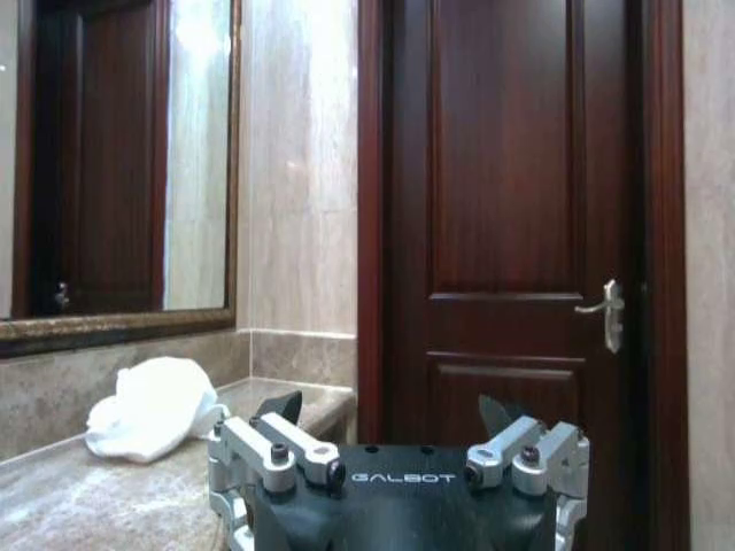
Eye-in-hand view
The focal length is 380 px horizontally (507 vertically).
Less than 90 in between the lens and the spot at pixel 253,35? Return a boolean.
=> True
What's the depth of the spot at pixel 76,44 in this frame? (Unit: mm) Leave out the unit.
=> 1633
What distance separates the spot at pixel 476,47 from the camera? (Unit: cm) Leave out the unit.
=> 116.0
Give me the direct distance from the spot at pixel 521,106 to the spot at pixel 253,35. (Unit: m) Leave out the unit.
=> 0.912
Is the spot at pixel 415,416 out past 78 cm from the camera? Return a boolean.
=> True
